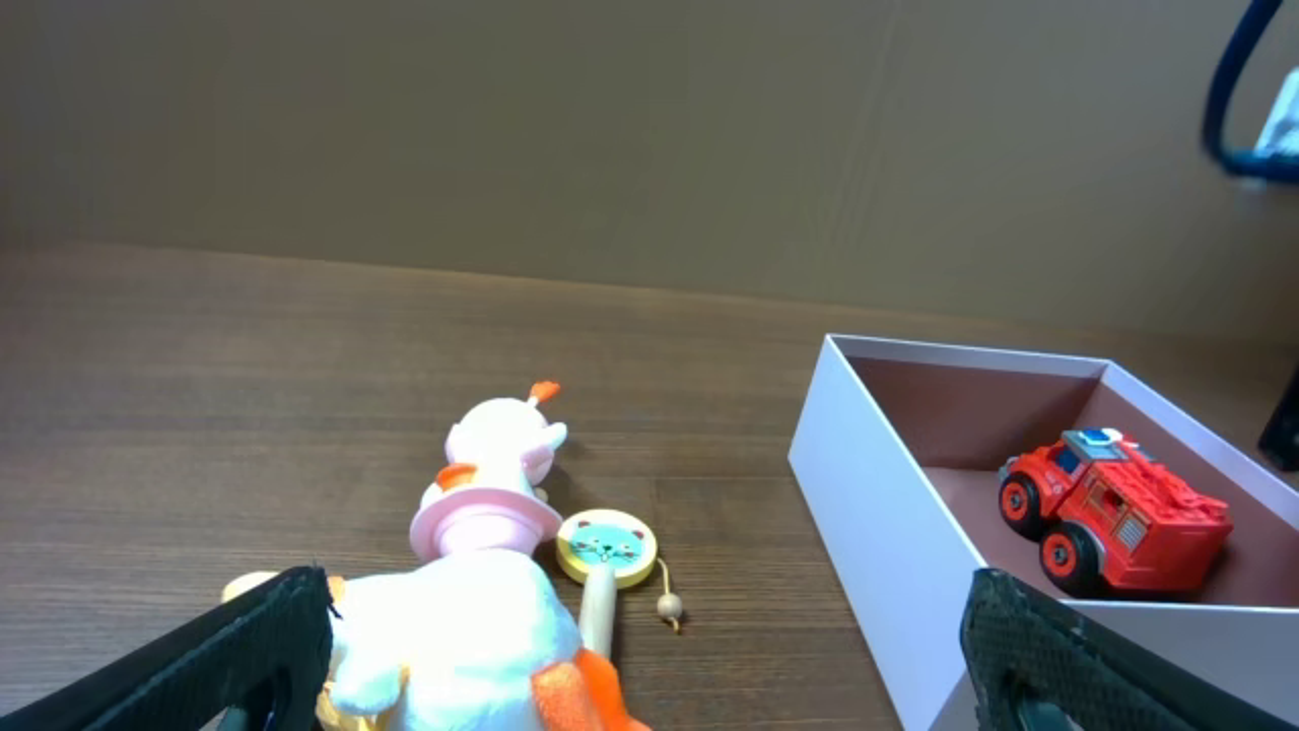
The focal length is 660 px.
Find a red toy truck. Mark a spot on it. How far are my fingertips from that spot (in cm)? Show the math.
Where the fingertips would meet: at (643, 600), depth ≈ 9.5 cm
Red toy truck: at (1129, 528), depth ≈ 32.5 cm
Forward = object depth - fingertip depth = 32.5 - 9.5 = 23.0 cm
Right of the fingertips ≈ 24.0 cm
Down from the fingertips ≈ 4.7 cm
Distance = sqrt(forward^2 + right^2 + down^2) = sqrt(23.0^2 + 24.0^2 + 4.7^2) = 33.6 cm
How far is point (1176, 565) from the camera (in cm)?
32.4
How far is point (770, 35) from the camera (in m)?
0.532
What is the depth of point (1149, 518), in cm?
31.5
